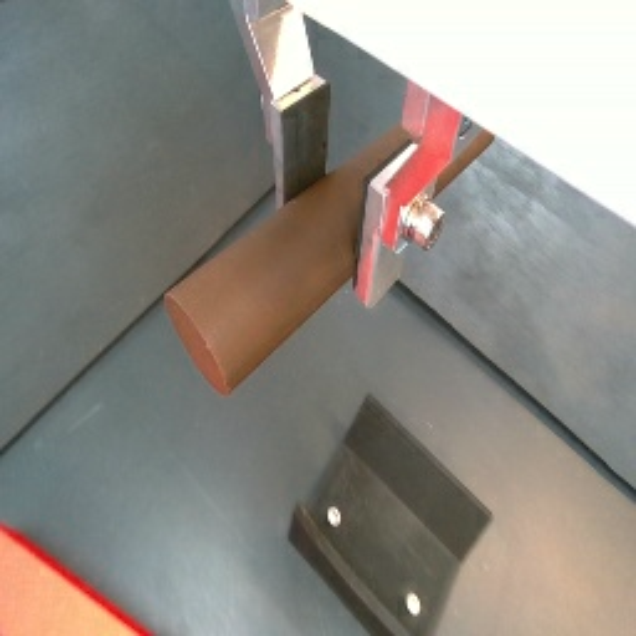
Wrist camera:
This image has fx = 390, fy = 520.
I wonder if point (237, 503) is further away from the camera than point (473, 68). Yes.
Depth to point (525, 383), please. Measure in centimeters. It's roughly 38.0 cm from the lens.
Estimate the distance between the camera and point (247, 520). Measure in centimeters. Roughly 31.4 cm from the viewpoint.
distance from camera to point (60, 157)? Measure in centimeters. About 32.3 cm.
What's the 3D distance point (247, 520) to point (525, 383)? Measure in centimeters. That's roughly 28.1 cm.
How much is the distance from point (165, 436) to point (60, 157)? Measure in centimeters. 19.7 cm or so.
